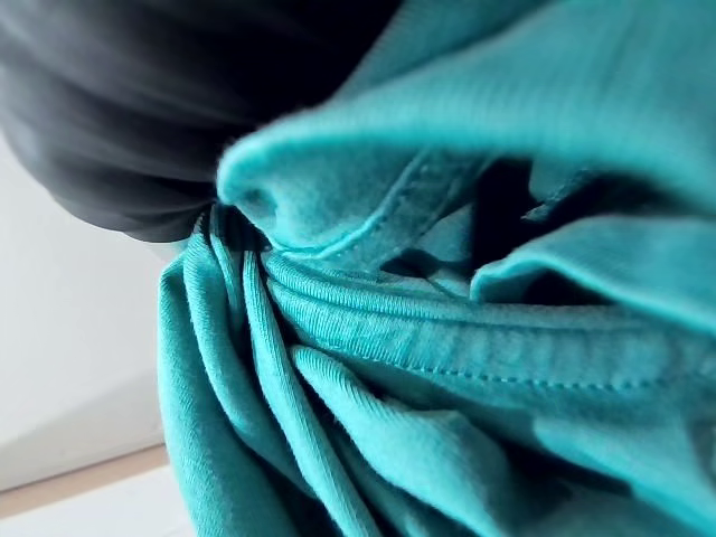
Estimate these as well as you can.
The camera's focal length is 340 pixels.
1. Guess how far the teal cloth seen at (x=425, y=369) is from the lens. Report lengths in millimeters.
60 millimeters
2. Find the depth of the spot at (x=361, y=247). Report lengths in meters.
0.062 meters
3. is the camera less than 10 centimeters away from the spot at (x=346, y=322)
yes
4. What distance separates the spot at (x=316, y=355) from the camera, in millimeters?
65 millimeters
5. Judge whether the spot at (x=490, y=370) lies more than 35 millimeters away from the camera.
yes
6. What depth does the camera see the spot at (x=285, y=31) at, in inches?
1.5 inches
